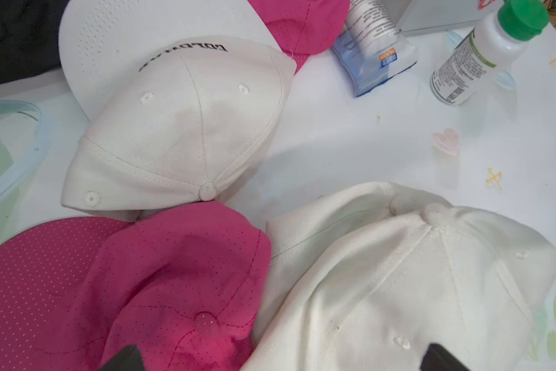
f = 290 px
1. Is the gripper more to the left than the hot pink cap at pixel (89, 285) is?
No.
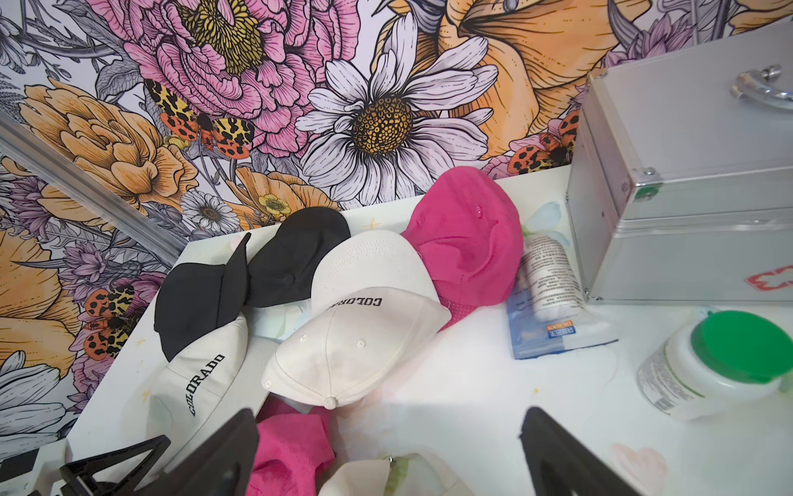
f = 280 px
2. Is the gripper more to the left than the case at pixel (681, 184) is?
Yes.
